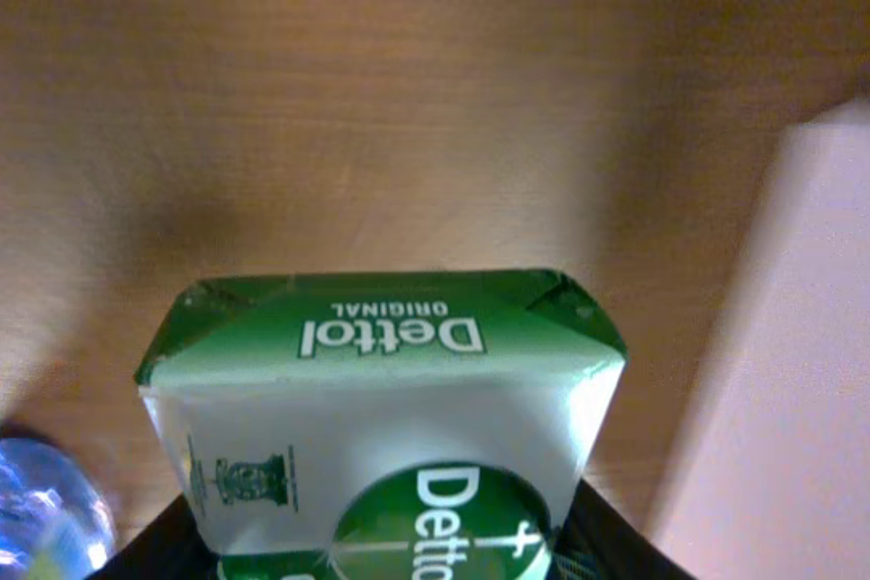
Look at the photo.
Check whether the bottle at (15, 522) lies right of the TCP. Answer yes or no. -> no
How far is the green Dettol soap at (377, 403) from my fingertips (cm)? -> 4.6 cm
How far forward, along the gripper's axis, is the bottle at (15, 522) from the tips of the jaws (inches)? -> 1.6 in
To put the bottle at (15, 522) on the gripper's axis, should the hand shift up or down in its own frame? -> down
